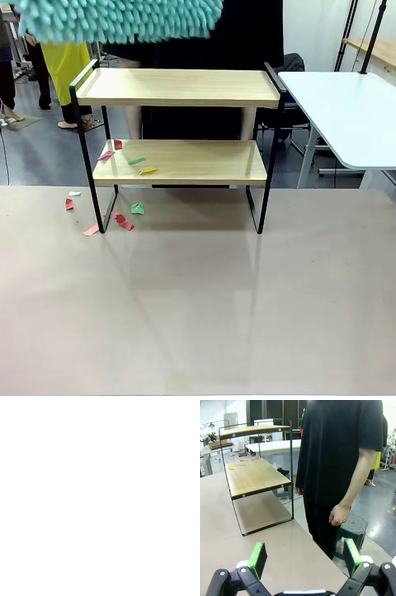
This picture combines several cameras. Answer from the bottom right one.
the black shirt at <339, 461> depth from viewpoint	586 millimeters
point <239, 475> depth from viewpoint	556 millimeters
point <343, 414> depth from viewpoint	499 millimeters
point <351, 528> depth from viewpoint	1163 millimeters
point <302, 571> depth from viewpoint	374 millimeters
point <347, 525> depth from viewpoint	1195 millimeters
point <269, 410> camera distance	6594 millimeters
